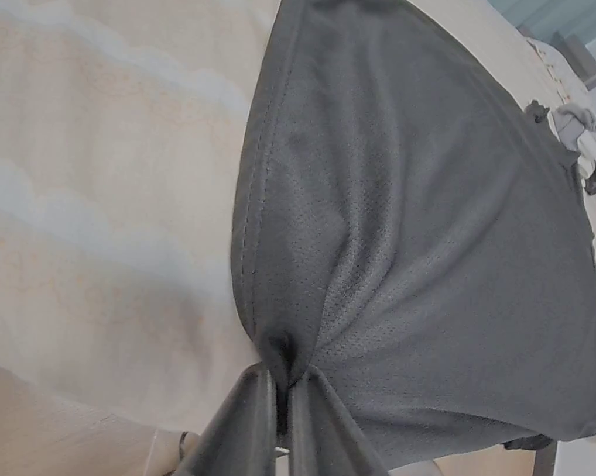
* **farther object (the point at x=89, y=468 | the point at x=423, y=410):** the point at x=89, y=468
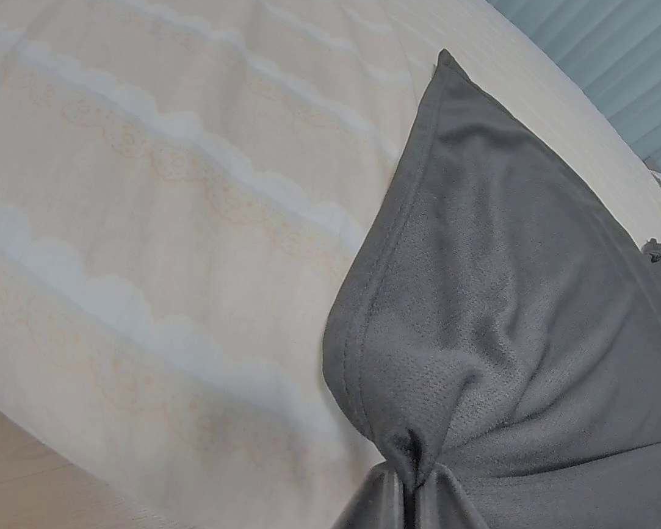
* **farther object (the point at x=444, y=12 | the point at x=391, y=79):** the point at x=444, y=12
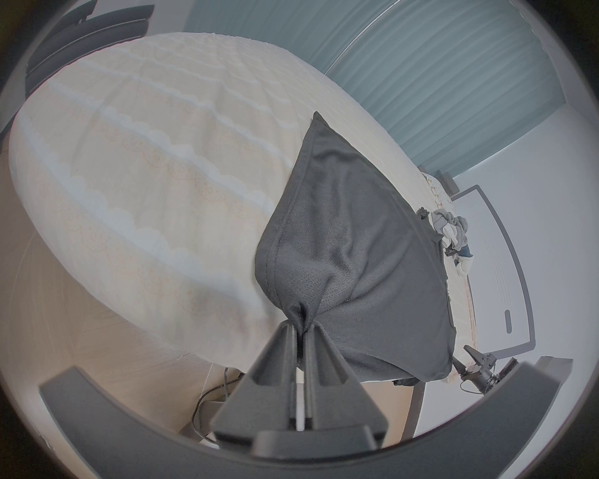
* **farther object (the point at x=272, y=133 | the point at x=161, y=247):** the point at x=272, y=133
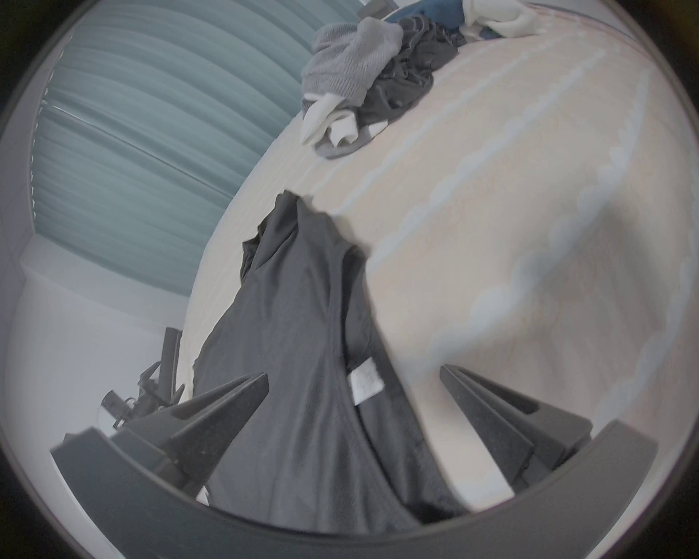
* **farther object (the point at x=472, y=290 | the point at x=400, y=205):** the point at x=400, y=205
